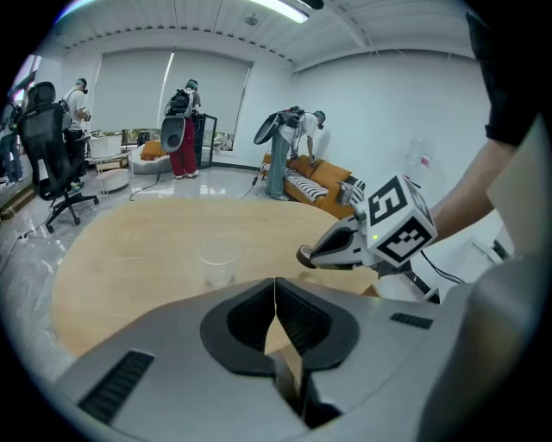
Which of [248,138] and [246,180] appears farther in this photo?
[248,138]

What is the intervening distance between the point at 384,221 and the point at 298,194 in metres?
1.53

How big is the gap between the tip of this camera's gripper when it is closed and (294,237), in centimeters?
30.1

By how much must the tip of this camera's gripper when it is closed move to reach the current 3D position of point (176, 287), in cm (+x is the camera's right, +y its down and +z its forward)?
(-18.5, 7.3, 7.6)

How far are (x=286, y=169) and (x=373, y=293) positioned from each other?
6.682 feet

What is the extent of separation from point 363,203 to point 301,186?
1.44 m

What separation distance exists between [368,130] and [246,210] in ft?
6.45

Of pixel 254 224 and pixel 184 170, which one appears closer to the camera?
pixel 254 224

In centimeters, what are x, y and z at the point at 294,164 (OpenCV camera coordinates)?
(36.7, -95.4, 225.1)

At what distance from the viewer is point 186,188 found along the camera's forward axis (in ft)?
4.91

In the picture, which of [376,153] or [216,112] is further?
[216,112]

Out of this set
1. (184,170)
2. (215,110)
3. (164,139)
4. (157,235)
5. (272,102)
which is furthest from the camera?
(272,102)

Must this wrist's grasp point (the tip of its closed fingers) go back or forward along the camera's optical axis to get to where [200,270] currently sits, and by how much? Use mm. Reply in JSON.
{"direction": "forward", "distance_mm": 121}

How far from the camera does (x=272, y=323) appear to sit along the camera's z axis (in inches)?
7.23

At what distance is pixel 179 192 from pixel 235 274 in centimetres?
160.3

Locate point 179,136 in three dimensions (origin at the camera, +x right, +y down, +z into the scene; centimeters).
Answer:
(-120.5, -102.4, 128.9)

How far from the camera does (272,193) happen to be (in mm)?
1874

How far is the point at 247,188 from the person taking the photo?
6.585 feet

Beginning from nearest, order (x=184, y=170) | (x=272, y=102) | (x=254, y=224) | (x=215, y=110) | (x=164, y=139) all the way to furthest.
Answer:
(x=254, y=224), (x=164, y=139), (x=184, y=170), (x=215, y=110), (x=272, y=102)

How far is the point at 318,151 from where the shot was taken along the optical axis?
2.09 m

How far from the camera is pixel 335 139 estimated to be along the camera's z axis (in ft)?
5.85

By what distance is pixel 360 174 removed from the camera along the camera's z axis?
151.5 cm

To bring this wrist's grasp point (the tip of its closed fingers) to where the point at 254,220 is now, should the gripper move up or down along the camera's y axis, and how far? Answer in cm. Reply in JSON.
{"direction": "up", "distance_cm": 4.1}

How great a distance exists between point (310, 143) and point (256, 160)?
1749mm

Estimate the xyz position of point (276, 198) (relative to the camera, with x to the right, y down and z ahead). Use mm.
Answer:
(31, -276, 1881)

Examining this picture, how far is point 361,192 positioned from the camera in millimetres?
1411

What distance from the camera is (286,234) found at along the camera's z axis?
0.41m
